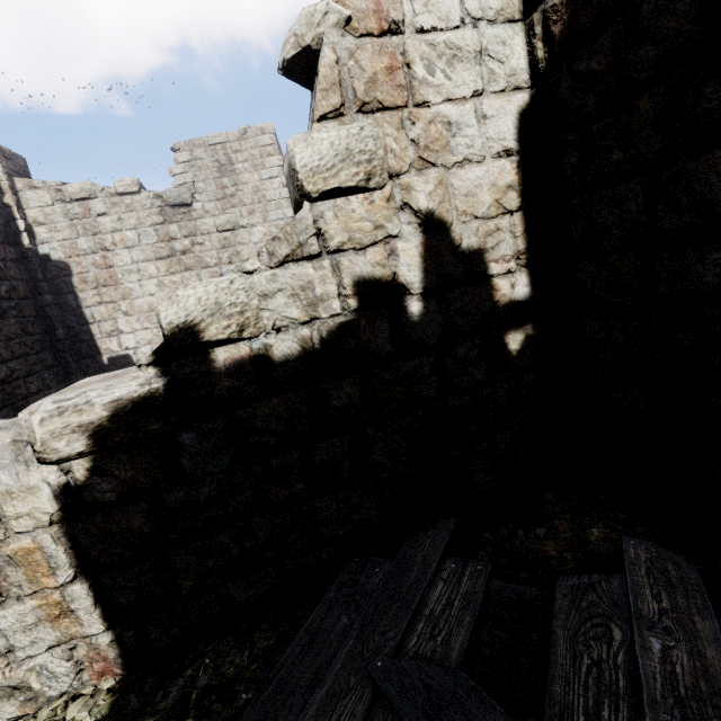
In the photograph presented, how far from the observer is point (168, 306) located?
8.28ft

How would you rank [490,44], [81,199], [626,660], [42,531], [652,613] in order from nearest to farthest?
1. [626,660]
2. [652,613]
3. [42,531]
4. [490,44]
5. [81,199]

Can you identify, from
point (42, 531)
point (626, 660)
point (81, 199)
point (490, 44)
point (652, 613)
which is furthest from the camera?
point (81, 199)

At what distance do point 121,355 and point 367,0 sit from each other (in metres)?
11.2

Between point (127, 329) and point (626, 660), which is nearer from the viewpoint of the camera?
point (626, 660)

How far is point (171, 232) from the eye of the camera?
420 inches

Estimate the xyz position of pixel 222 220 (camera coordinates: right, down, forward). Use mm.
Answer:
(-4166, -4234, 10883)

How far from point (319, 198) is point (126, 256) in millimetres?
10328

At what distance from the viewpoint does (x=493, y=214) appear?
3.06 metres

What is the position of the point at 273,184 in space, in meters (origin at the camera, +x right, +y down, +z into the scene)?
(-3.70, -7.48, 15.29)

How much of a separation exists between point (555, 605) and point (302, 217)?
3072 millimetres

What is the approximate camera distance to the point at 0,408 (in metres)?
7.87

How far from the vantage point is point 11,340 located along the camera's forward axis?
8.67 meters

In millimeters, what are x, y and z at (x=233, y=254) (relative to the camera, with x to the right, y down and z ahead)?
(-3911, -3285, 11125)

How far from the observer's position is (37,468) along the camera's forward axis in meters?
2.50

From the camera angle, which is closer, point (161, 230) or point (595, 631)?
point (595, 631)

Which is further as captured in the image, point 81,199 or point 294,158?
point 81,199

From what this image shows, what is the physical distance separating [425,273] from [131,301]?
420 inches

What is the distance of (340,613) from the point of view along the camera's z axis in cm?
262

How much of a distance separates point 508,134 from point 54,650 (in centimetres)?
540

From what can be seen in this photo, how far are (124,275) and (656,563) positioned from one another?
41.5 feet

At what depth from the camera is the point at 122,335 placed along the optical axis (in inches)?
423

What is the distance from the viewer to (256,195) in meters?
15.3
